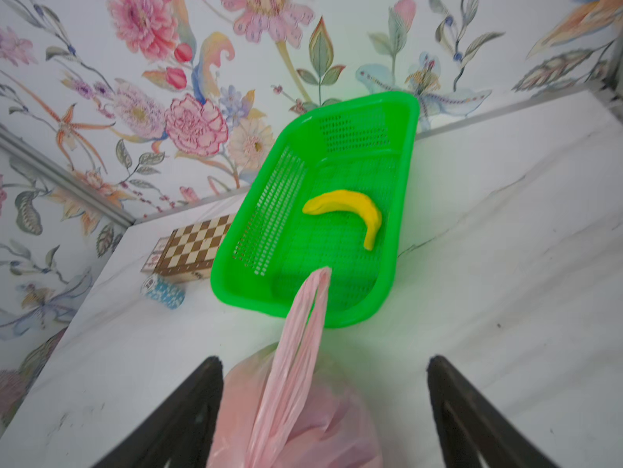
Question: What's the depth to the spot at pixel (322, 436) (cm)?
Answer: The spot at pixel (322, 436) sits about 22.4 cm away.

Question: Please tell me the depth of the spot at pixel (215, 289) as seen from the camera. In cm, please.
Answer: Looks like 36.6 cm.

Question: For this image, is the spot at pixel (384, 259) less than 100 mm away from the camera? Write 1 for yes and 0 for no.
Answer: 0

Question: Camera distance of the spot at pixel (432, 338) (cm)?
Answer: That's 30.2 cm.

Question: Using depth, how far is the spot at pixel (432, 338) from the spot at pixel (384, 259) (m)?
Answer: Close to 0.111 m.

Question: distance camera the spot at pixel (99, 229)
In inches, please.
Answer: Approximately 32.0 in.

